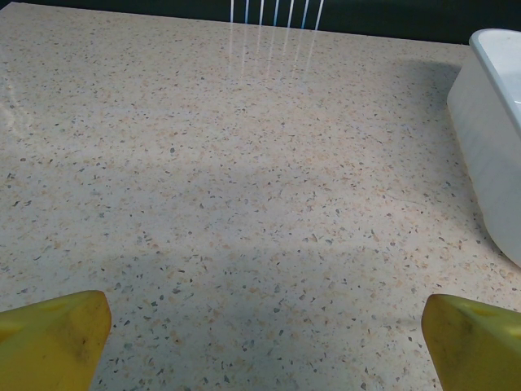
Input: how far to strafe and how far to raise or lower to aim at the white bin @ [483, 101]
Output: Approximately 161 millimeters right and 29 millimeters up.
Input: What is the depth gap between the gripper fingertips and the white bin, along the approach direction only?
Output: Roughly 173 millimeters ahead of the tips.
